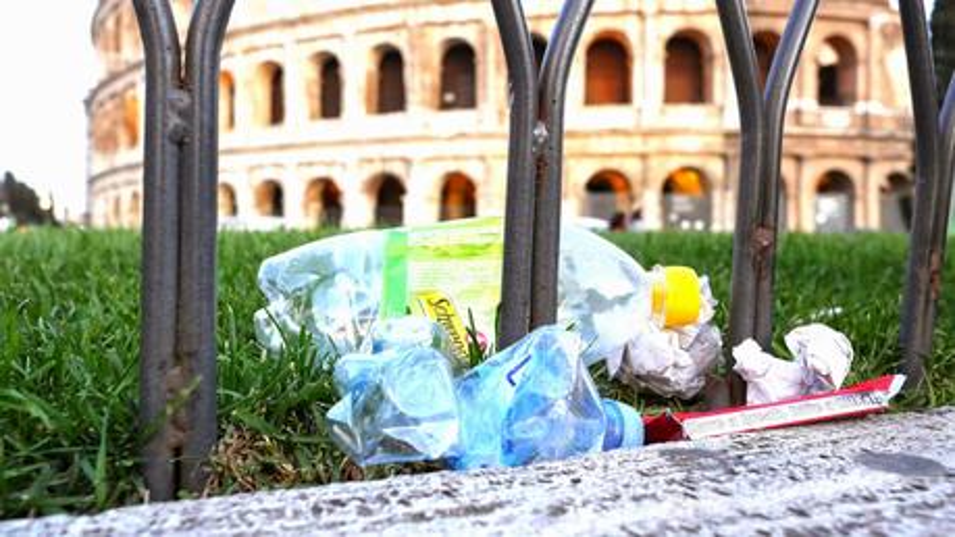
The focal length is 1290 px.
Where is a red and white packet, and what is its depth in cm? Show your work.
Location: (777, 413)
Edge pixels: (646, 433), (897, 392)
Size in the image = √((897 - 646)² + (433 - 392)²) = 254 px
Real size ≈ 11.2 cm
Distance from the camera = focal length × real size / size in the image = 1290 × 11.2 / 254 = 56.9 cm
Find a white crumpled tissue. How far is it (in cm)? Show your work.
Location: (799, 371)
Edge pixels: (739, 375), (852, 350)
Size in the image = √((852 - 739)² + (375 - 350)²) = 116 px
Real size ≈ 5.4 cm
Distance from the camera = focal length × real size / size in the image = 1290 × 5.4 / 116 = 60.1 cm
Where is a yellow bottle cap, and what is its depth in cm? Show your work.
Location: (677, 296)
Edge pixels: (677, 327), (679, 267)
Size in the image = √((679 - 677)² + (327 - 267)²) = 60 px
Real size ≈ 3.1 cm
Distance from the camera = focal length × real size / size in the image = 1290 × 3.1 / 60 = 66.7 cm
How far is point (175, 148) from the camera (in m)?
0.487
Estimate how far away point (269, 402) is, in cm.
56.0
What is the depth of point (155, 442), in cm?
48.9
